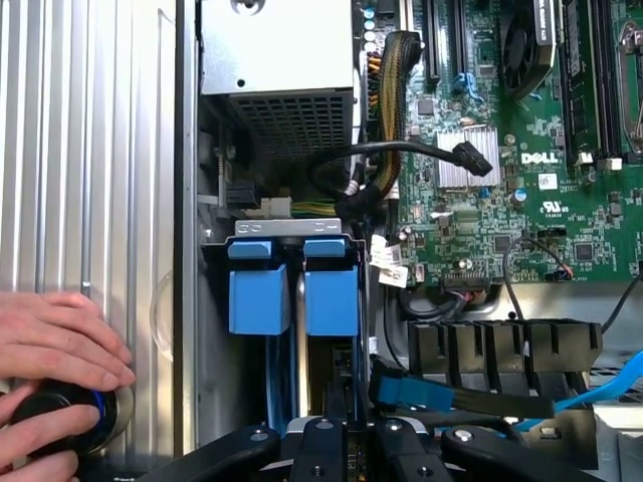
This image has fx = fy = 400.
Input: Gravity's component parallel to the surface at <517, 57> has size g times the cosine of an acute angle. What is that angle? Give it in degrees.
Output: 1 deg
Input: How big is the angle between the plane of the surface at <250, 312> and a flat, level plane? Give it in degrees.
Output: 5 deg
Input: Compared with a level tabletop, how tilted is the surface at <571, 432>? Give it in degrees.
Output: 2 deg
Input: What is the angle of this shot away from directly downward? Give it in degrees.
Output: 7 deg
